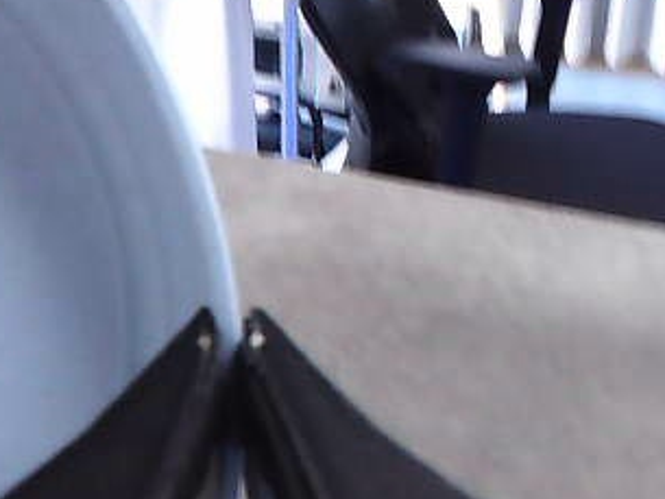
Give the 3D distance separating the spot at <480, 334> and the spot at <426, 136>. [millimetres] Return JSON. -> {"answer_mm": 885}
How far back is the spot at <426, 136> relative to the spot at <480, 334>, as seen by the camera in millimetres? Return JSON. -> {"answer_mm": 851}
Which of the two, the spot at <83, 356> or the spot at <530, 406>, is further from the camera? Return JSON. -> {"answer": "spot at <530, 406>"}
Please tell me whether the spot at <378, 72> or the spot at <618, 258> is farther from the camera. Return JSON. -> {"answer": "spot at <378, 72>"}
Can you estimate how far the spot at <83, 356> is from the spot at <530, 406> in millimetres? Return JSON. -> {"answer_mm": 539}
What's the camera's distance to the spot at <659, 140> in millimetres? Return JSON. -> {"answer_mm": 1742}
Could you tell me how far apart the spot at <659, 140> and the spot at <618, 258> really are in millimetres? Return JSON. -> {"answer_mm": 986}
